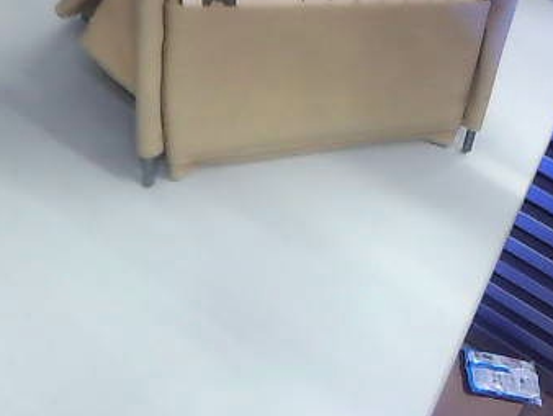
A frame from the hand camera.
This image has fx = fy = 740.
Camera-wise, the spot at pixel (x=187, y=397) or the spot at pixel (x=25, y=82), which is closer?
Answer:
the spot at pixel (x=187, y=397)
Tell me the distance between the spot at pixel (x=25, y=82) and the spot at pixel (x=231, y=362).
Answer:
6.8 inches
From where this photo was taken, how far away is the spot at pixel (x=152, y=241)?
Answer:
12.5 inches
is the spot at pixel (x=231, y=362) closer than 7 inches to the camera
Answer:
no
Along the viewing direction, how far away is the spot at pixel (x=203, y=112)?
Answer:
12.9 inches
